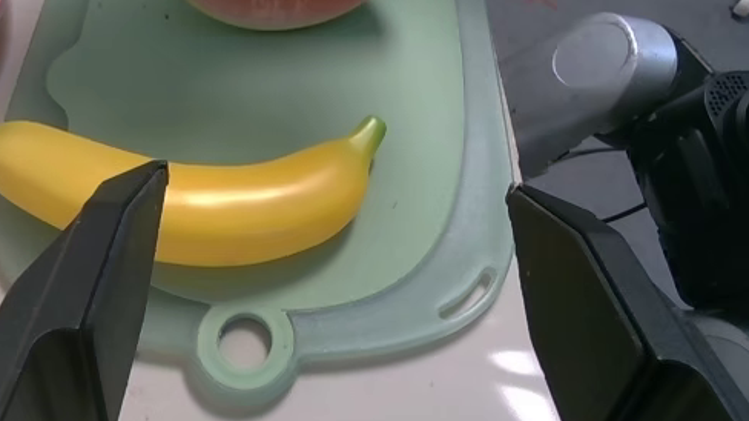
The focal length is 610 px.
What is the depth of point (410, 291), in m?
0.230
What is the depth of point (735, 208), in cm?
37.9
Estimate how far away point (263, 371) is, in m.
0.211
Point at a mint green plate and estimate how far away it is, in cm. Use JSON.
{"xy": [128, 68], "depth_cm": 27.6}
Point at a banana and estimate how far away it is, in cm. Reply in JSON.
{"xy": [234, 214], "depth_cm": 20.5}
